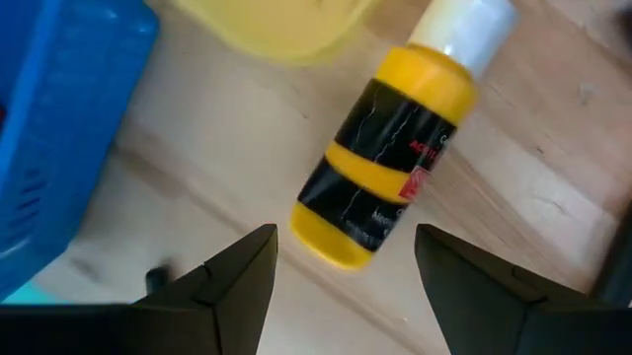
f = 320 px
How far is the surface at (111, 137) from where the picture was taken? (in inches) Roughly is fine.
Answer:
Looks like 5 in.
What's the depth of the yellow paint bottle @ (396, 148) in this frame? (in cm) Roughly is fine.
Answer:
Approximately 10 cm.
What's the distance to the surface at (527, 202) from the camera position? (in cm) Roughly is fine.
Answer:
13 cm from the camera.
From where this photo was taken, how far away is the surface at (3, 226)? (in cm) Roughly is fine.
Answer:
Looks like 10 cm.
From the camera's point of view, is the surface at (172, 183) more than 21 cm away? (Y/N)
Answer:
N
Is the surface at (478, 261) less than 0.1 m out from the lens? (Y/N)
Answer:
Y
